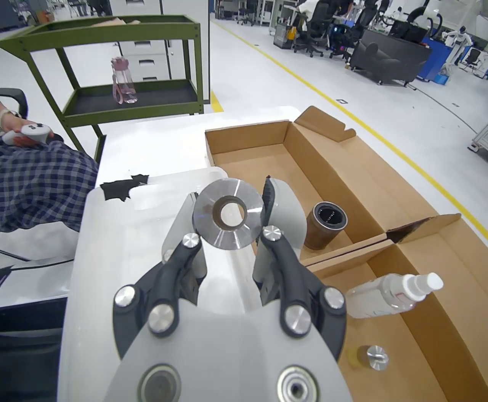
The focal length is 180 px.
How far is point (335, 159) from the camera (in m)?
0.385
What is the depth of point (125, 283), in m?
0.270
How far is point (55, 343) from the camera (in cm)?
43.2
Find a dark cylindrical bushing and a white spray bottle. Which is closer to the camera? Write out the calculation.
Dark cylindrical bushing: pixel (326, 224), depth ≈ 26.2 cm
White spray bottle: pixel (392, 295), depth ≈ 17.6 cm
Depths: 17.6 < 26.2
Closer: white spray bottle
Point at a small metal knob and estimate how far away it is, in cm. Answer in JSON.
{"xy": [372, 357], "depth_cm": 18.3}
